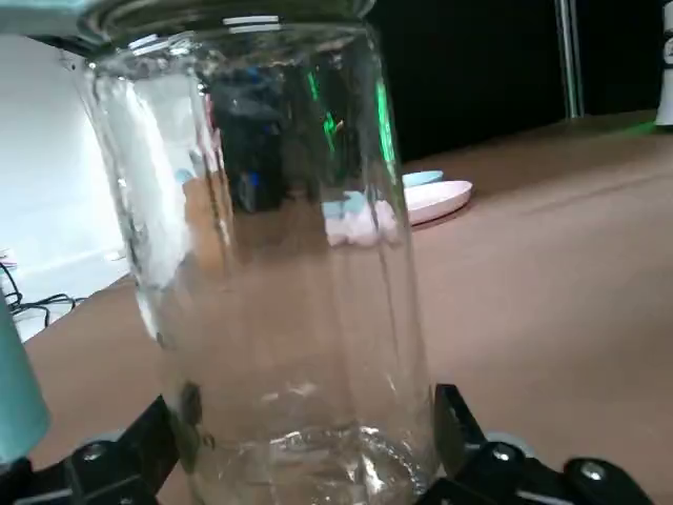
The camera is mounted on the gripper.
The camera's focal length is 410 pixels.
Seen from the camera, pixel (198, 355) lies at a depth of 0.111 meters.
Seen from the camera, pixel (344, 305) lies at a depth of 0.119 meters.
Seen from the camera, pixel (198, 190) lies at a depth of 0.103 meters.
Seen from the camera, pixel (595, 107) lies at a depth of 1.195 meters.
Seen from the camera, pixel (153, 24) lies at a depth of 0.094 meters.
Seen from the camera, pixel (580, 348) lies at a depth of 0.198 meters.
